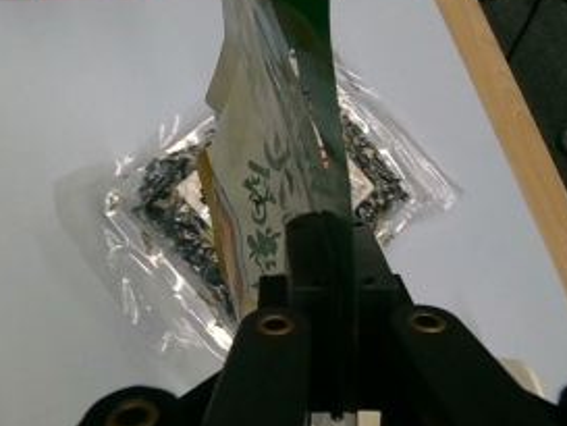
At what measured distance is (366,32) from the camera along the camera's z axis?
41.8cm

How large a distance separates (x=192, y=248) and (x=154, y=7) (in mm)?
202

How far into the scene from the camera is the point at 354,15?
0.419m

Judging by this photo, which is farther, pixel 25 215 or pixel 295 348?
pixel 25 215

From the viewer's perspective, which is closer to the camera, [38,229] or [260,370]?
[260,370]

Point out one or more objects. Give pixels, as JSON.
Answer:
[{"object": "packet", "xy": [268, 165]}]

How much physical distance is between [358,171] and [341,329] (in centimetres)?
28.9

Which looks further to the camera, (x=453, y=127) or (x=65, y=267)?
(x=453, y=127)

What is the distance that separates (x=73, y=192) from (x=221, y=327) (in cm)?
13.9

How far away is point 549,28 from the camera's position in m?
1.489

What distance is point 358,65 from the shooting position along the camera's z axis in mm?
406

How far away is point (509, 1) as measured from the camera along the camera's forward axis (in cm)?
147.0

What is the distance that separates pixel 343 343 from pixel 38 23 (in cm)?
36.1

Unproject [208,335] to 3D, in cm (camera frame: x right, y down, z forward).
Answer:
(-5.2, 8.5, 31.2)

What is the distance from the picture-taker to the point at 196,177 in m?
0.320

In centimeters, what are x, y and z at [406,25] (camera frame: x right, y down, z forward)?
(11.7, -17.9, 43.2)

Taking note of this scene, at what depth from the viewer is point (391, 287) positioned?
0.262 ft

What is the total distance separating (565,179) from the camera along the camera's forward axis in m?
1.336
